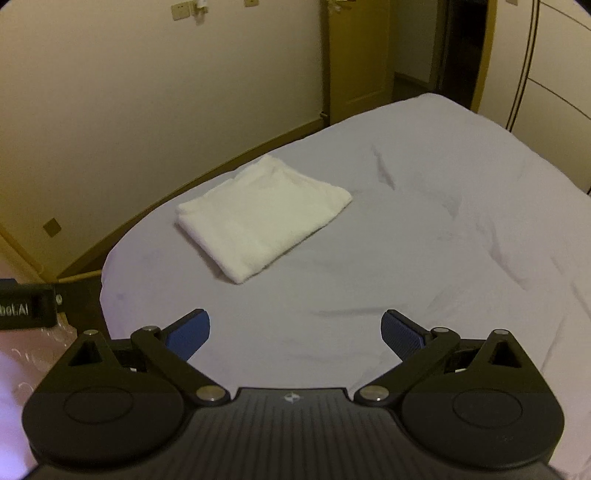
Is the spot at pixel (296, 276) nearer the camera than the spot at pixel (66, 151), or is it the reverse?
The spot at pixel (296, 276)

Looking at this photo, is the spot at pixel (494, 231) farther from the camera than the spot at pixel (201, 169)? True or false?
False

What is the distance between the camera and the spot at pixel (291, 52)? Roughly is fine. Say it as you would aloud.
Sixty inches

Calculate the distance from the spot at pixel (175, 401) to the spot at pixel (494, 231). Roughly is fine. Say it as you would aloud.
Thirty-one inches

Estimate the depth separation of the spot at pixel (149, 99) relative to the spot at pixel (175, 401). Roughly is fine. Say it as you would aloud.
Forty-six inches

How far is the spot at pixel (296, 276) located from the spot at pixel (201, 169)? Roughly is fine. Say it as you would aloud.
Fifty-nine inches

